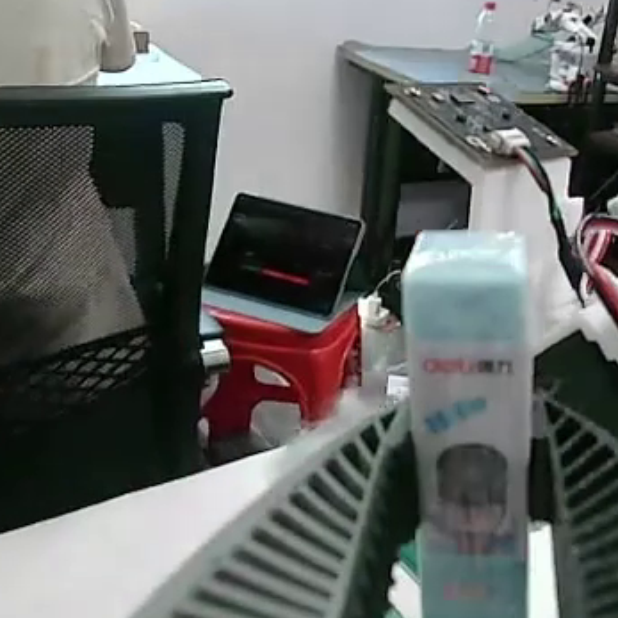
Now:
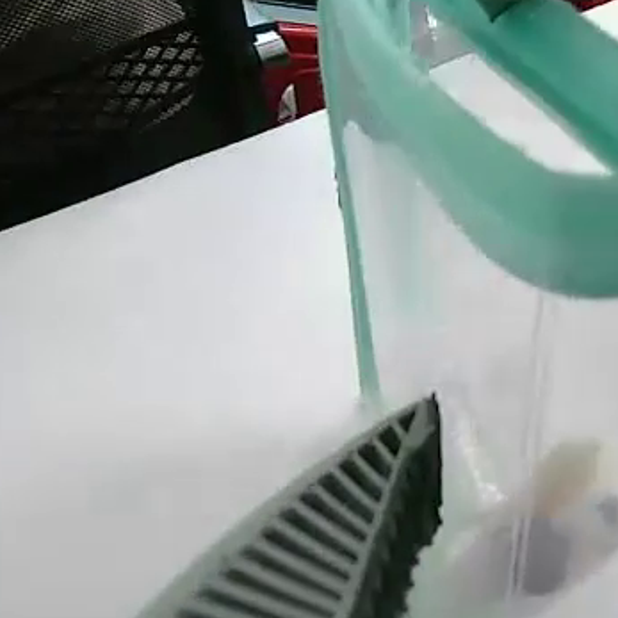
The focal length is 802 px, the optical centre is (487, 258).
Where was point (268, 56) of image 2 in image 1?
[211, 364]
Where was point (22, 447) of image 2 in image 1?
out of view
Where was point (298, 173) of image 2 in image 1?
[226, 512]
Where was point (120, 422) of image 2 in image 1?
out of view
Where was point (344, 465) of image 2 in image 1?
on the gripper
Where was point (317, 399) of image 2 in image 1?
out of view
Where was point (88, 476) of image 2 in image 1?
out of view
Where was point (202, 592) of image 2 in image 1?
on the gripper
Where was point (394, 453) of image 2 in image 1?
on the gripper
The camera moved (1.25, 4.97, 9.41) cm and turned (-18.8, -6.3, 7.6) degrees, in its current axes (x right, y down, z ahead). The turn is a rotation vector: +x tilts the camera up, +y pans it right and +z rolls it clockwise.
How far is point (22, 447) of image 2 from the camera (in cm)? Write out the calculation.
Same point in image 1: out of view, so can't triangulate
Estimated depth ≈ 31.5 cm
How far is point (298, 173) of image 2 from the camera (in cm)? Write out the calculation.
Same point in image 1: (226, 512)
Lens distortion: small
Without the rotation = (226, 512) rotated by (18.8, 6.3, -7.6) degrees = (348, 262)
Disparity in y = 262 − 173 = 89 px
Pixels from centre = 262 − 258 = 4 px
Depth = (focal length × move down − pixels from centre × move ahead) / disparity = (802 × 4.97 − 4 × 9.41) / 89 = (3985.94 − 37.64) / 89 = 3948.3 / 89 = 44.4 cm
